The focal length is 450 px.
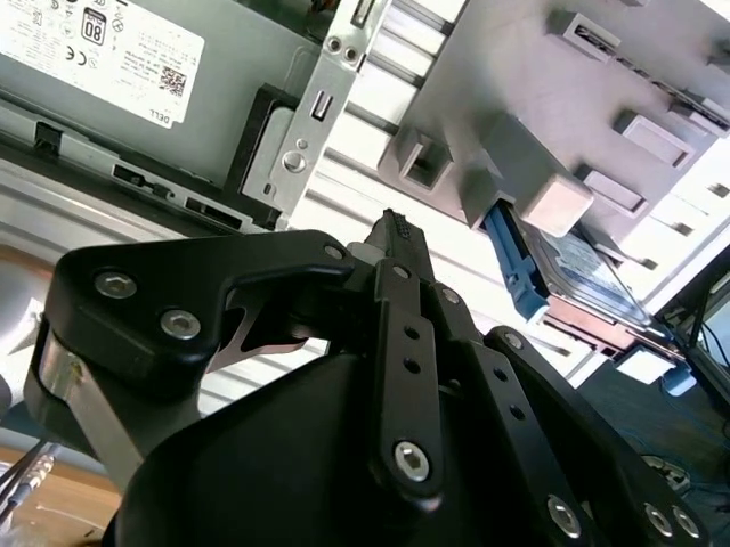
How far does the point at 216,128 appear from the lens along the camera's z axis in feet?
0.651

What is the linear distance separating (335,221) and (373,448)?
338 millimetres

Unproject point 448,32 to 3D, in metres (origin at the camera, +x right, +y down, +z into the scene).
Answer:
(0.060, -0.166, 0.314)

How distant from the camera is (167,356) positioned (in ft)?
0.233

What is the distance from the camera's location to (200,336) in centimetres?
7.7

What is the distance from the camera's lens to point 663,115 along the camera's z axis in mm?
328

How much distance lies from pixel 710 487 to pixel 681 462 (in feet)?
0.791

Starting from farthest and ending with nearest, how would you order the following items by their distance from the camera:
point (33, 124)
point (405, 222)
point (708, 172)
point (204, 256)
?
point (708, 172) → point (33, 124) → point (405, 222) → point (204, 256)

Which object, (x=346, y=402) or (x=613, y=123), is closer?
(x=346, y=402)

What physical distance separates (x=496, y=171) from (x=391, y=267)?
0.261 meters

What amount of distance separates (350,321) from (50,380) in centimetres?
6.5

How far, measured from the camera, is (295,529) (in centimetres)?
5.7

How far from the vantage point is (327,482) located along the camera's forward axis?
0.215 feet

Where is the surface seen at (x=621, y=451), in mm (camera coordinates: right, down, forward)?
(54, 38, 93)

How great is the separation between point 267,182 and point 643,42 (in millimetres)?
282

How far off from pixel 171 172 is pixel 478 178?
24.0 cm

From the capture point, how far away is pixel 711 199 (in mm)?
371

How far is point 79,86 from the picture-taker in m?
0.191

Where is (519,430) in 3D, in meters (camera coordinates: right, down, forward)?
(0.028, 0.029, 0.082)

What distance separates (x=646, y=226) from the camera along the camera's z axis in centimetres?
38.5

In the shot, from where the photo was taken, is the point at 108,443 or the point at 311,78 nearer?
the point at 108,443

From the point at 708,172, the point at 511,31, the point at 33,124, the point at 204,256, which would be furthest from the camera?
the point at 708,172

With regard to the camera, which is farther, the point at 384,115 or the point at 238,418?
the point at 384,115
